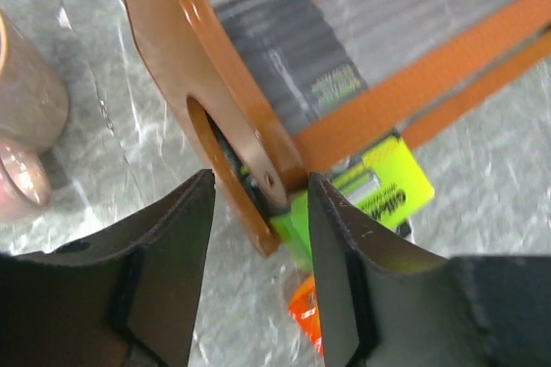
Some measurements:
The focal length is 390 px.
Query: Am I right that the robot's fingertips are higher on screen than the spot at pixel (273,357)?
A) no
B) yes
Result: B)
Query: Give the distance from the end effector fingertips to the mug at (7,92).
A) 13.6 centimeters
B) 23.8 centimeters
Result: A)
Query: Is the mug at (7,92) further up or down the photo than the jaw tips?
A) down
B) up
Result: B)
